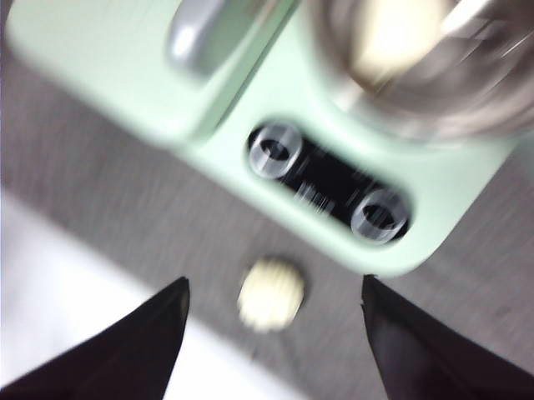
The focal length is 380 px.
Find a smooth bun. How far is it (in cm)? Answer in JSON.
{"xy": [392, 34], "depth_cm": 19.7}
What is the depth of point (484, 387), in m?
0.07
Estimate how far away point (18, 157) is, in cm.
36.3
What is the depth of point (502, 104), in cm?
18.5
